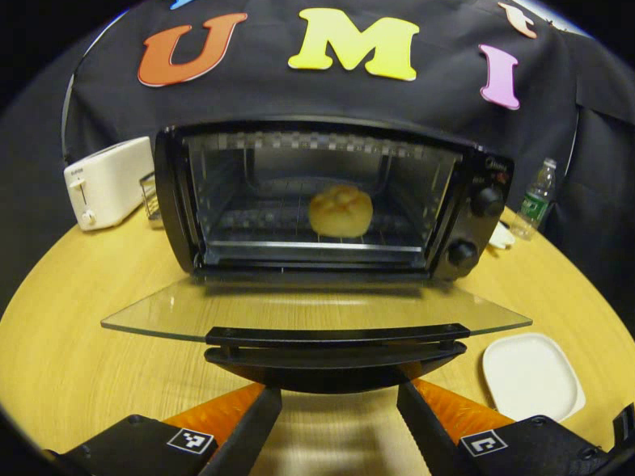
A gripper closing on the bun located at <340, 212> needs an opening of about 7.0 centimeters.
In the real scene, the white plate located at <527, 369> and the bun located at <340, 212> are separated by 28.6 centimeters, point to point.
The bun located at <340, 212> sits 26.7 centimeters from the camera.
